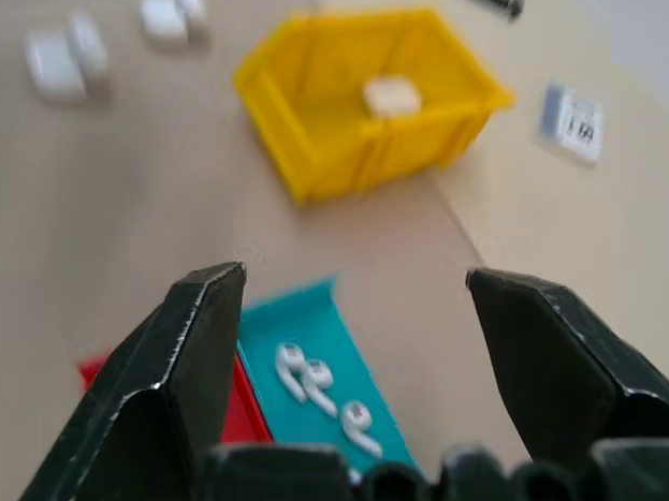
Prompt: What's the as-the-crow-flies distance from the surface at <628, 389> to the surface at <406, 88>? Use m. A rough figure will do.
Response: 0.34

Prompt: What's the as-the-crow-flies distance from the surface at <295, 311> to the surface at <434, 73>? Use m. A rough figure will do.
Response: 0.24

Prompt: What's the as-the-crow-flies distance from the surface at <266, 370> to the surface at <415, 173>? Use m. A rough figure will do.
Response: 0.20

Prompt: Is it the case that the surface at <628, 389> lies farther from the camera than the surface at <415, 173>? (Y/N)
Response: N

